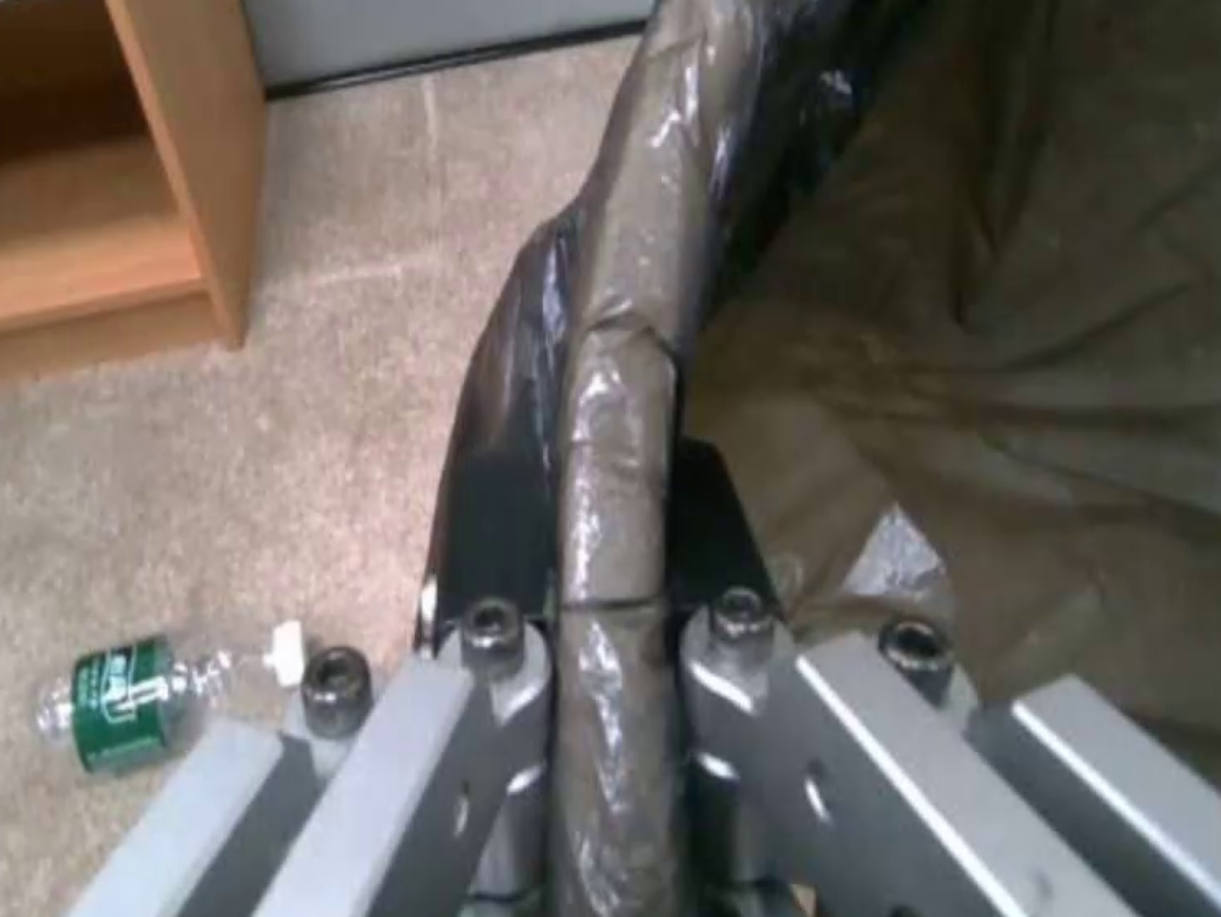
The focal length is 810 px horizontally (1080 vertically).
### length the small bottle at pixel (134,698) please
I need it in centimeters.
13.4 centimeters

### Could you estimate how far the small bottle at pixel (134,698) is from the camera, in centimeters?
54.2 centimeters

